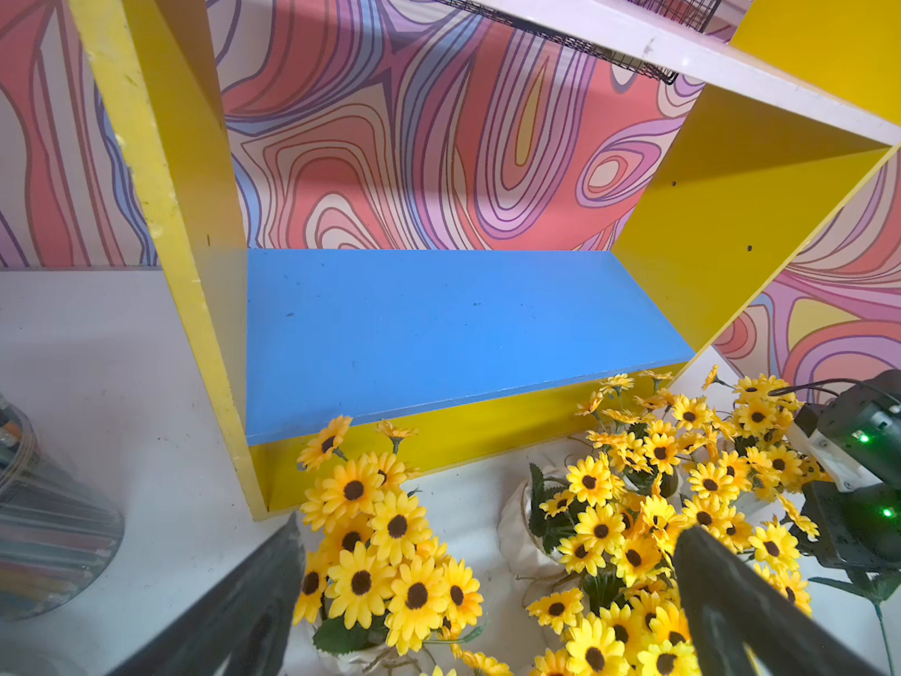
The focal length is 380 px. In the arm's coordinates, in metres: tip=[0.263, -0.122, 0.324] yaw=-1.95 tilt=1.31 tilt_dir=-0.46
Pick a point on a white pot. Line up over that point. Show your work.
White pot: pixel (523, 552)
Going straight down, the gripper lands at: (392, 667)
Error right in the image: about 0.122 m
Error up in the image: about 0.097 m
Image right, in the arm's axes = (cos(yaw), sin(yaw)) = (cos(-1.95), sin(-1.95)) = (-0.370, -0.929)
Image up, in the arm's axes = (-sin(yaw), cos(yaw)) = (0.929, -0.370)
Move = error right * image right + error up * image up = 0.122 * (-0.370, -0.929) + 0.097 * (0.929, -0.370) = (0.045, -0.149) m
Target = tip + move = (0.263, -0.122) + (0.045, -0.149) = (0.308, -0.271) m
Length of the move = sqrt(0.045^2 + (-0.149)^2) = 0.156 m
Lined up before moving (within 0.02 m)? 0.156 >= 0.02, so no
